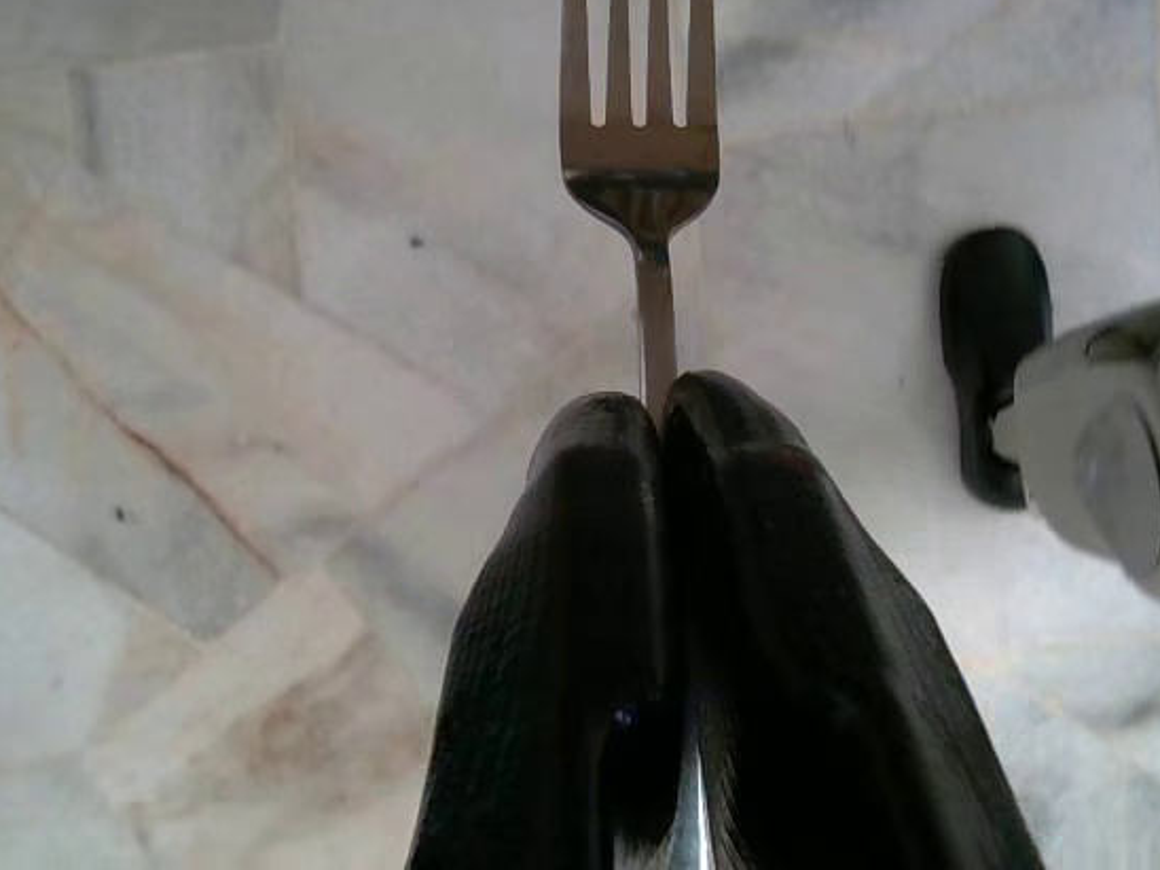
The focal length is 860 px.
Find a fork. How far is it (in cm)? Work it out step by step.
Pixel: (646, 176)
Edges: (562, 153), (718, 153)
Apparent span = 718 − 562 = 156 px
True span ≈ 2.3 cm
Distance = focal length × true span ÷ apparent span = 860 × 2.3 ÷ 156 = 12.7 cm
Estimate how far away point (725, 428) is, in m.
0.078
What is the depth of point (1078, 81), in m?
0.593
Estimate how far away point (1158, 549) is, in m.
0.295
